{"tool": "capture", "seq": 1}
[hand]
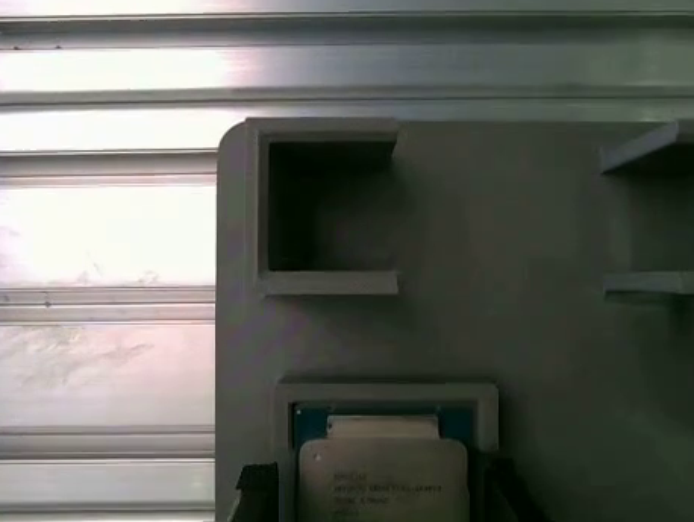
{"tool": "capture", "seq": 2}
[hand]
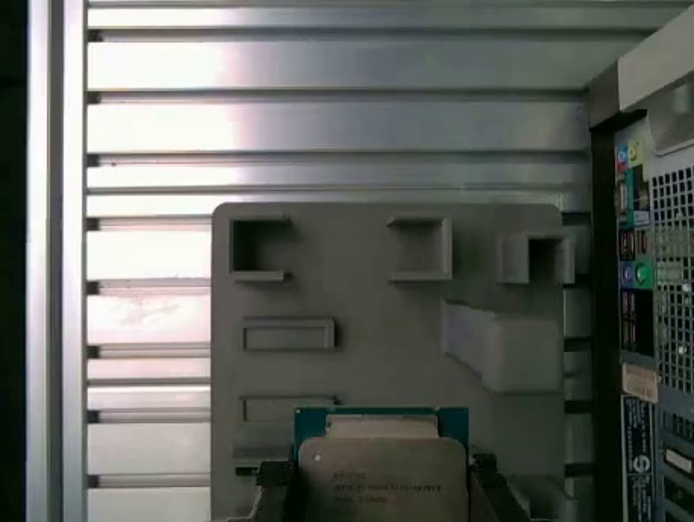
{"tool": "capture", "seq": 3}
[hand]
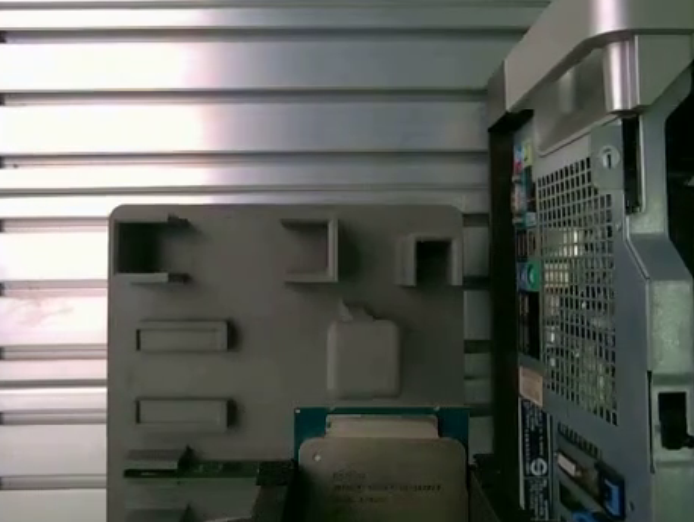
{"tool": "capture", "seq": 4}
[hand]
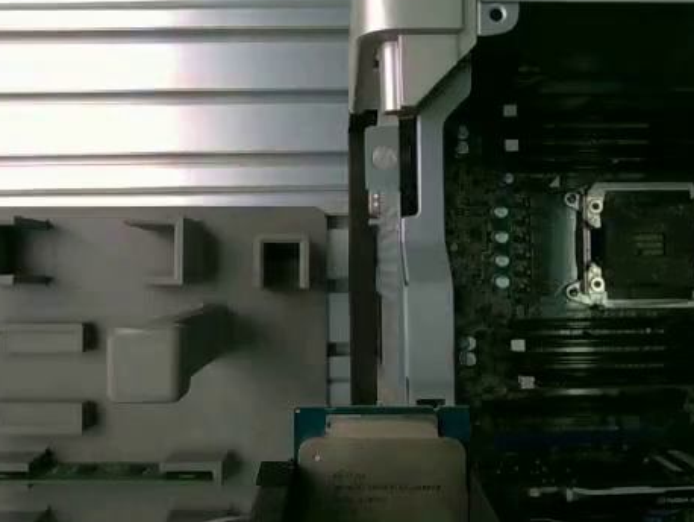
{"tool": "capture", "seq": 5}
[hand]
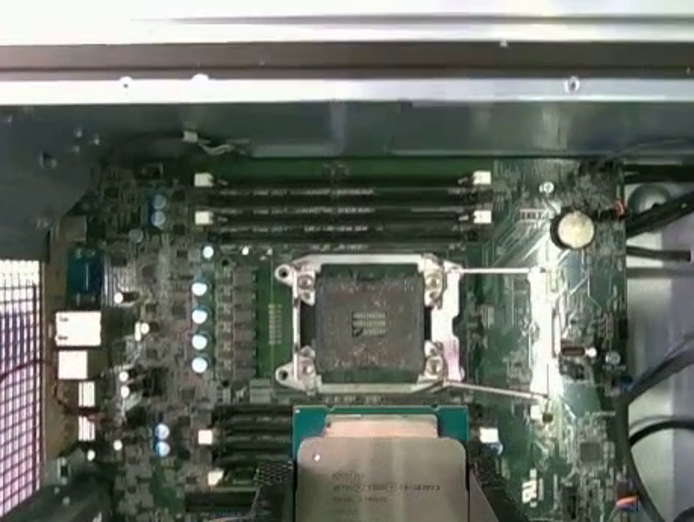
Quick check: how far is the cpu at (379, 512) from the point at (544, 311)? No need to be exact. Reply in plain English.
Around 21 cm.

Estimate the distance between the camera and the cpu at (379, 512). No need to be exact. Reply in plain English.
That's 15 cm.

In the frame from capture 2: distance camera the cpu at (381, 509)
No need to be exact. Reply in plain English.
15 cm.

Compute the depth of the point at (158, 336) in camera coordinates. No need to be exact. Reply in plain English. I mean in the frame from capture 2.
Around 38 cm.

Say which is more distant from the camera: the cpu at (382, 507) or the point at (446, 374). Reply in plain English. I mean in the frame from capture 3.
The point at (446, 374) is further away.

